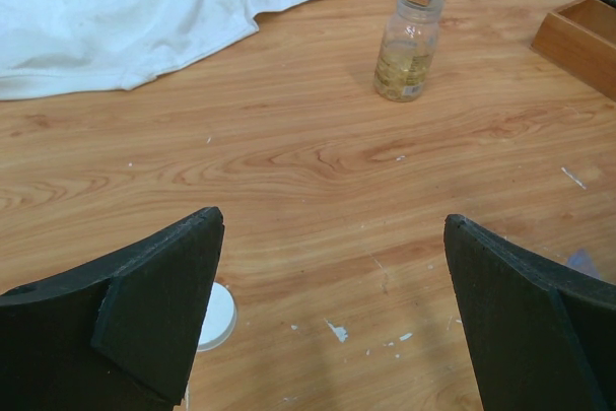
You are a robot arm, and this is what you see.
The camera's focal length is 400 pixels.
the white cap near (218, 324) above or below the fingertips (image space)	Below
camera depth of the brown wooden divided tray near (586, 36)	43 centimetres
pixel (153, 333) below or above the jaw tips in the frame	Below
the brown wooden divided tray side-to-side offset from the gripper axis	Right 27 centimetres
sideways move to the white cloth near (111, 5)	Left 23 centimetres
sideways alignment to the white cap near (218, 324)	Left 6 centimetres
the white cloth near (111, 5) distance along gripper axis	29 centimetres
